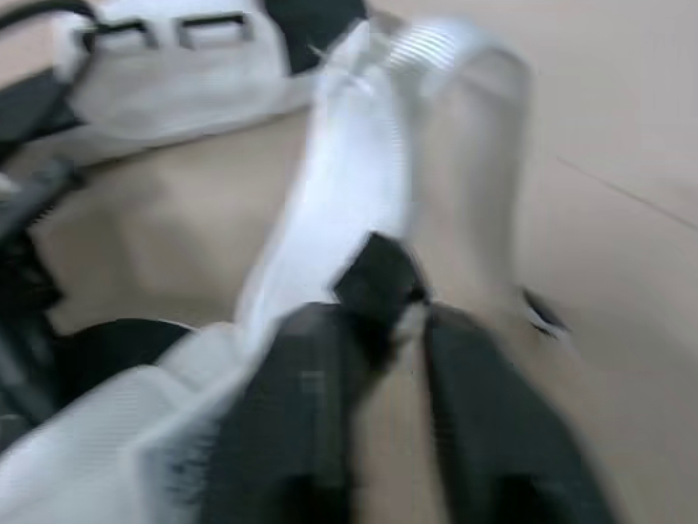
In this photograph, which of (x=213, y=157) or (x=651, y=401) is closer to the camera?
(x=651, y=401)

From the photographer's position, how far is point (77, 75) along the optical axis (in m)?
0.23

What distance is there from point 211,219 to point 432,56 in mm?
152

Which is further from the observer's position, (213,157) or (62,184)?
(213,157)

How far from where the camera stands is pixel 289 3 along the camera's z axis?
0.28 m

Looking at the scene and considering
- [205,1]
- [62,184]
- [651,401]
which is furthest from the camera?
[205,1]

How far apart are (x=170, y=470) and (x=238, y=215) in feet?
0.48

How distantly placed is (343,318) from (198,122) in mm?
210

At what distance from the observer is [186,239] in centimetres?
22.8

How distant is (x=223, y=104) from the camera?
25.6cm

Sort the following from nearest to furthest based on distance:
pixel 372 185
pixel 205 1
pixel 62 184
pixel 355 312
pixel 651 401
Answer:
pixel 355 312 → pixel 372 185 → pixel 651 401 → pixel 62 184 → pixel 205 1

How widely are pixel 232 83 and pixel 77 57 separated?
0.07m

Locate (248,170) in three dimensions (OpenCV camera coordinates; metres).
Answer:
(-0.048, -0.043, 0.244)

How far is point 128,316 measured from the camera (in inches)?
8.37

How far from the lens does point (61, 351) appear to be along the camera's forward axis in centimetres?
17.7

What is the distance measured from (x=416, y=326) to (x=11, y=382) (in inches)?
5.55

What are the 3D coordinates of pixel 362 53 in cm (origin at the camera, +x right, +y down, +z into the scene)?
(0.2, -4.2, 10.5)

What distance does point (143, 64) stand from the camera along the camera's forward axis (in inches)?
9.18

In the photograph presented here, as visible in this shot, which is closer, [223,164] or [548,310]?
[548,310]

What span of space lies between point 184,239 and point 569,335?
0.16 metres

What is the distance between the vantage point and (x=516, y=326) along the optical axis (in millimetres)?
161

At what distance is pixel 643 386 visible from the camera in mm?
145

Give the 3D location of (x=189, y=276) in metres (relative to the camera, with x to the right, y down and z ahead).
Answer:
(-0.067, 0.006, 0.213)
